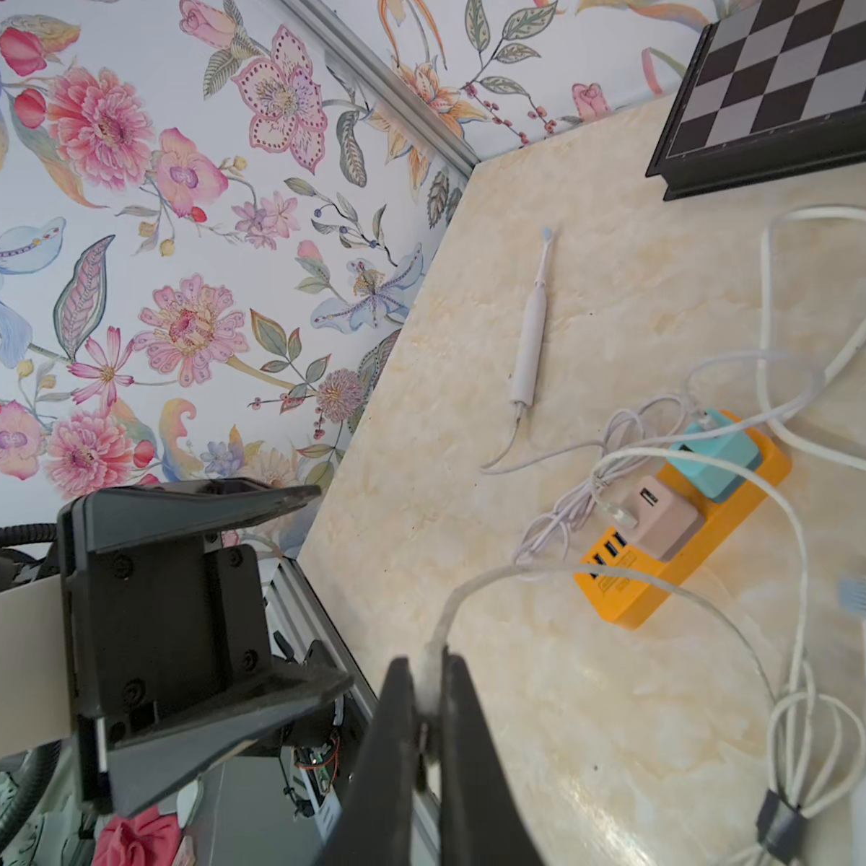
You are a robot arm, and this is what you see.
Operator: Does the left side of the frame lie nearer to the orange power strip @ (626, 600) than the right side does?
Robot: no
Operator: To extend this photo's scene beyond the orange power strip @ (626, 600), continuing away from the gripper, should I add canvas on the right or left edge?
Robot: right
